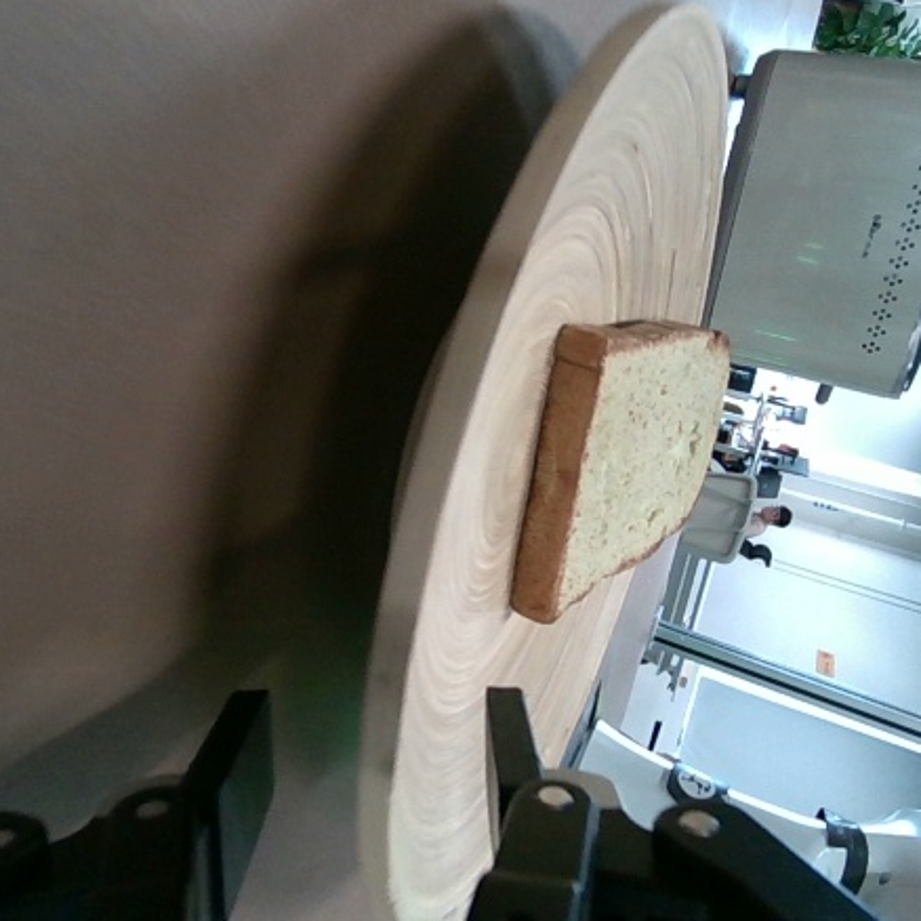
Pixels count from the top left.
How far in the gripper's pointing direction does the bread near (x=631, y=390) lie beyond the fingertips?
0.105 metres
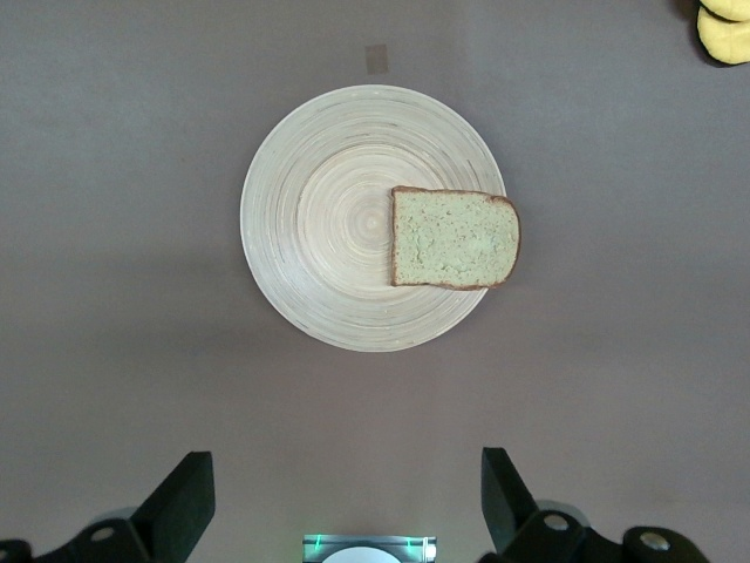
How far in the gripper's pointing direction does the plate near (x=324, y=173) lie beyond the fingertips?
0.377 metres
